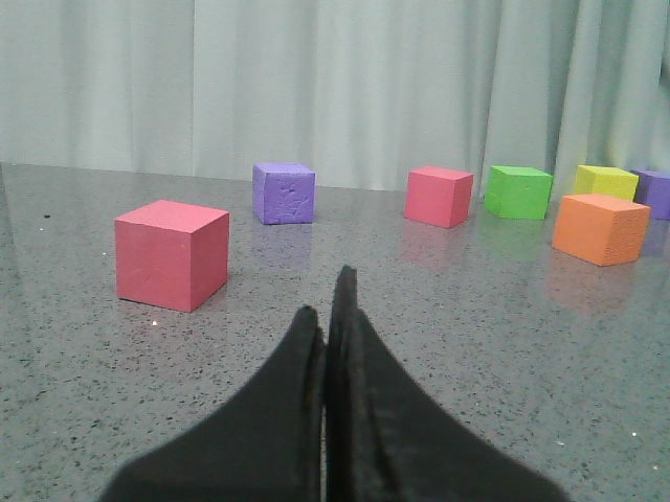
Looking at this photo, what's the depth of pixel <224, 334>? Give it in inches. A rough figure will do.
13 in.
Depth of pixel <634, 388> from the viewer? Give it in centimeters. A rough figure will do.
I'd estimate 31 cm.
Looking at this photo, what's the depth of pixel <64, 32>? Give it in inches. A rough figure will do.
Close to 29 in.
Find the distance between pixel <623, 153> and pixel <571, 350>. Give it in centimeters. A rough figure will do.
The distance is about 53 cm.
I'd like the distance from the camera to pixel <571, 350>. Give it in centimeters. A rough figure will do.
Maybe 35 cm.
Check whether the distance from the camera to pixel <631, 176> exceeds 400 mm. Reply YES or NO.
YES.
